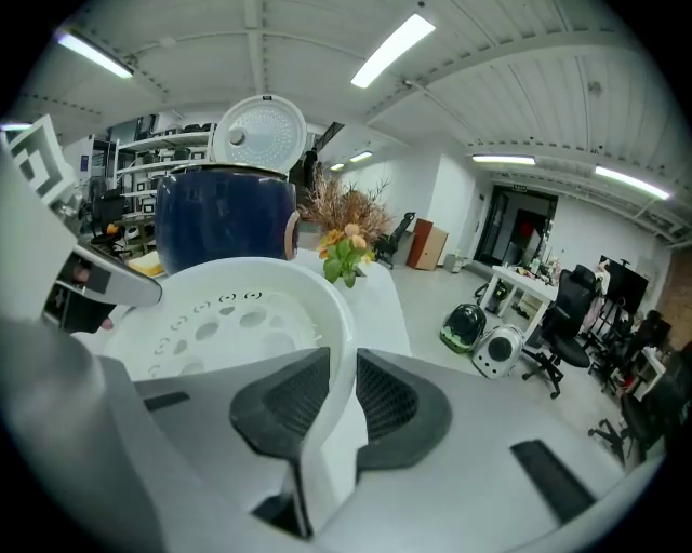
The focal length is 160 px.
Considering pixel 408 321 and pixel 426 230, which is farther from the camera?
pixel 426 230

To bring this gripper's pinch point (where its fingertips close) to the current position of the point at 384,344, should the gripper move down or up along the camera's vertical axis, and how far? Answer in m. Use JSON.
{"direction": "down", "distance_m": 0.066}

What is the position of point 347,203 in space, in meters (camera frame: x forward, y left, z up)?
(0.343, -0.005, 0.146)

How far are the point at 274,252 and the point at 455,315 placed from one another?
1511 millimetres

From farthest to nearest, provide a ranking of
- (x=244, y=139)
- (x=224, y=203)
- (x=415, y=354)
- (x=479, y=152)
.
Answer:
(x=479, y=152)
(x=415, y=354)
(x=244, y=139)
(x=224, y=203)

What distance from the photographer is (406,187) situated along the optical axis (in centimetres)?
328.2

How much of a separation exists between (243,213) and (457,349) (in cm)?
164.9

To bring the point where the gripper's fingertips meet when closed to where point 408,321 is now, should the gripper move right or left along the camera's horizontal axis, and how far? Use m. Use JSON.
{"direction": "right", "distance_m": 0.643}

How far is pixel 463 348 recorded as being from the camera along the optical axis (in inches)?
44.15

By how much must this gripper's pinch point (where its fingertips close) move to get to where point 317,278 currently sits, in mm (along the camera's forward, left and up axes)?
(47, 20, 45)

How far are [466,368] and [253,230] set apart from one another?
161.2 centimetres

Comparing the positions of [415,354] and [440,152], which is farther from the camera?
[440,152]

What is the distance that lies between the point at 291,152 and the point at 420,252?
10.069ft

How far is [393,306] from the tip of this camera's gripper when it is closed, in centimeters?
26.9

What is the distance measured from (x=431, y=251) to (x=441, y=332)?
7.097ft

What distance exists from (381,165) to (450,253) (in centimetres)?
291.3

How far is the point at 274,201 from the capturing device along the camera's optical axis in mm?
233

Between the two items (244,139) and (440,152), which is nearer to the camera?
(244,139)

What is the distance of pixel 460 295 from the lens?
2320 millimetres

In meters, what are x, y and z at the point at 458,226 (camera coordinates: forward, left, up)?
(3.319, -2.680, 1.029)

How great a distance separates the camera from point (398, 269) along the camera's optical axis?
115.68 inches

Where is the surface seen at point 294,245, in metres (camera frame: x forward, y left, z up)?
(0.312, 0.100, 0.048)

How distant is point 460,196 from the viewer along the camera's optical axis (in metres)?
2.97

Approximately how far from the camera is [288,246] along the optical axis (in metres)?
0.29

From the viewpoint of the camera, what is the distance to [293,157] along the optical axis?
380 mm

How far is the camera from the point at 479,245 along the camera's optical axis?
401.1 centimetres

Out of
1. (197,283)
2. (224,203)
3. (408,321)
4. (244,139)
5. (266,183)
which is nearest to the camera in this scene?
(197,283)
